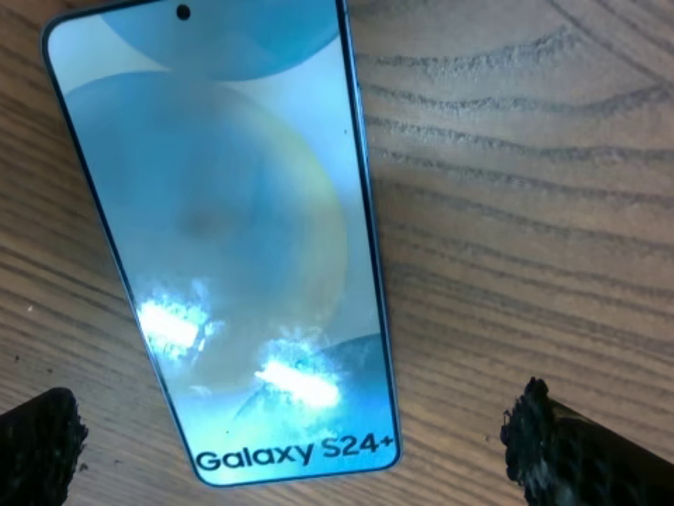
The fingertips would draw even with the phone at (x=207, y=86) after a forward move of 1.9 inches.
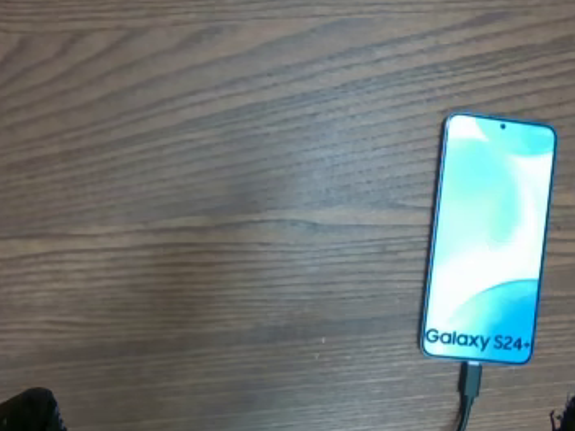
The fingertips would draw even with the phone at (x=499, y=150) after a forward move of 10.2 inches.
